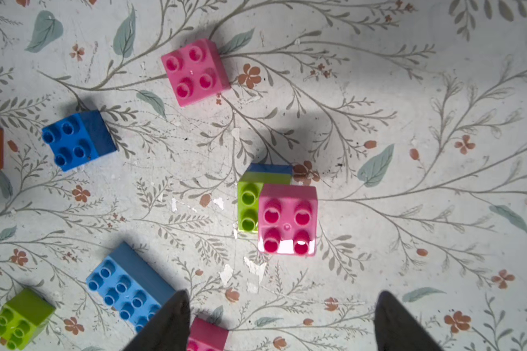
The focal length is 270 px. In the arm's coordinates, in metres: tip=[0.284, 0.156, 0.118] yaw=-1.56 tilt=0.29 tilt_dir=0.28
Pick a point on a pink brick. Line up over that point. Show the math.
Pink brick: pixel (206, 343)
Where the gripper would land: (295, 232)
Gap right in the image ≈ -0.072 m
Gap up in the image ≈ -0.116 m
Image right, in the arm's axes = (cos(yaw), sin(yaw)) = (cos(-1.56), sin(-1.56)) = (0.011, -1.000)
Image up, in the arm's axes = (-sin(yaw), cos(yaw)) = (1.000, 0.011)
Move = gap right * image right + gap up * image up = -0.072 * (0.011, -1.000) + (-0.116) * (1.000, 0.011) = (-0.117, 0.071) m
New position = tip + move = (0.284, 0.156) + (-0.117, 0.071) = (0.167, 0.227) m
Distance to move = sqrt((-0.117)^2 + 0.071^2) = 0.137 m
Already lined up (within 0.02 m)? 0.137 >= 0.02, so no
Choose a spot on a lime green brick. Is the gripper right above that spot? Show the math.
Lime green brick: pixel (21, 320)
Where the gripper would land: (295, 232)
Gap right in the image ≈ -0.229 m
Gap up in the image ≈ -0.108 m
Image right, in the arm's axes = (cos(yaw), sin(yaw)) = (cos(-1.56), sin(-1.56)) = (0.011, -1.000)
Image up, in the arm's axes = (-sin(yaw), cos(yaw)) = (1.000, 0.011)
Move = gap right * image right + gap up * image up = -0.229 * (0.011, -1.000) + (-0.108) * (1.000, 0.011) = (-0.111, 0.228) m
New position = tip + move = (0.284, 0.156) + (-0.111, 0.228) = (0.173, 0.384) m
Distance to move = sqrt((-0.111)^2 + 0.228^2) = 0.254 m
Lined up (within 0.02 m)? 0.254 >= 0.02, so no
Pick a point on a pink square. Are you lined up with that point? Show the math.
Pink square: pixel (192, 64)
Where the gripper would land: (295, 232)
Gap right in the image ≈ -0.068 m
Gap up in the image ≈ 0.084 m
Image right, in the arm's axes = (cos(yaw), sin(yaw)) = (cos(-1.56), sin(-1.56)) = (0.011, -1.000)
Image up, in the arm's axes = (-sin(yaw), cos(yaw)) = (1.000, 0.011)
Move = gap right * image right + gap up * image up = -0.068 * (0.011, -1.000) + 0.084 * (1.000, 0.011) = (0.083, 0.069) m
New position = tip + move = (0.284, 0.156) + (0.083, 0.069) = (0.367, 0.225) m
Distance to move = sqrt(0.083^2 + 0.069^2) = 0.108 m
Lined up (within 0.02 m)? 0.108 >= 0.02, so no
